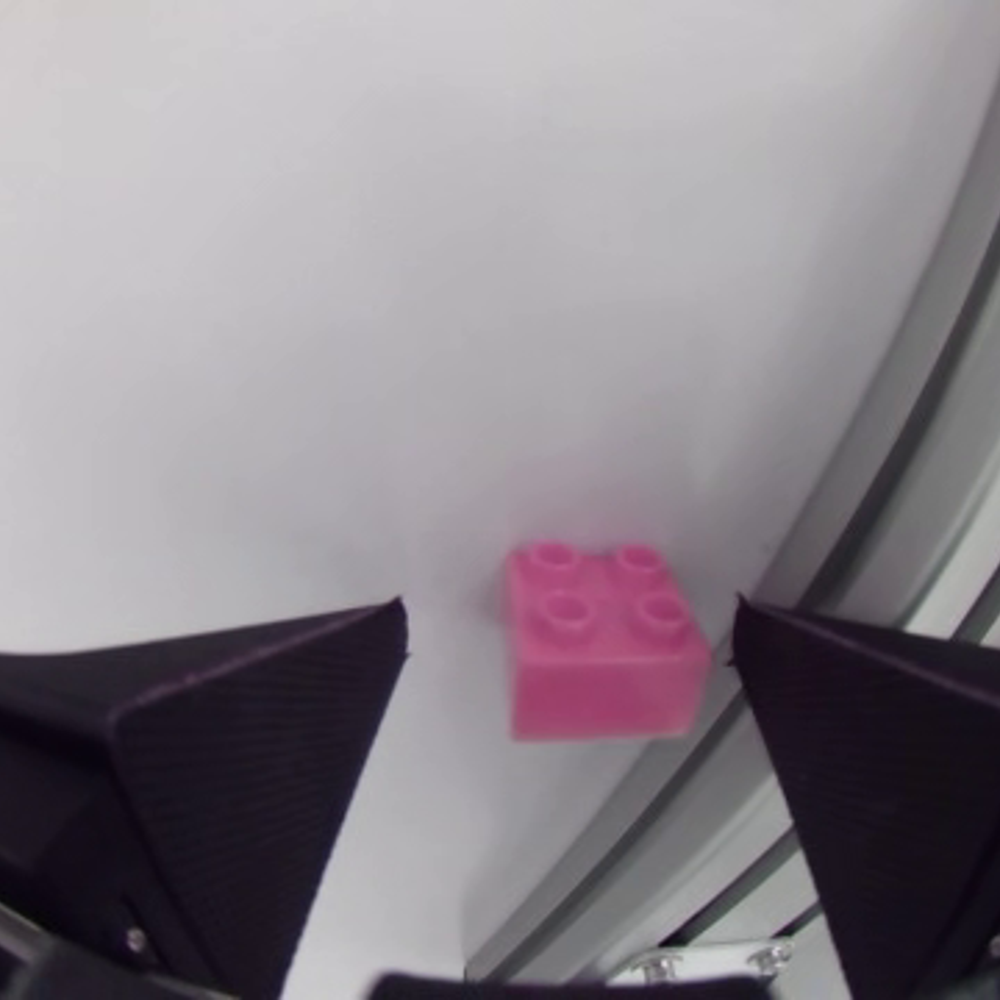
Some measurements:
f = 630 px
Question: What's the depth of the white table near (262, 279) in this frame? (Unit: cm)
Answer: 9.3 centimeters

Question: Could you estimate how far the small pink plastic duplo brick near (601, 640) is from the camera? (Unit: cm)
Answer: 9.6 centimeters

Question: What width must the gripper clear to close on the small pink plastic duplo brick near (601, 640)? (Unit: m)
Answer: 0.031 meters

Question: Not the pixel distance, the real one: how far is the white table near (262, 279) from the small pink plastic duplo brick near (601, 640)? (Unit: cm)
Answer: 8.1 centimeters

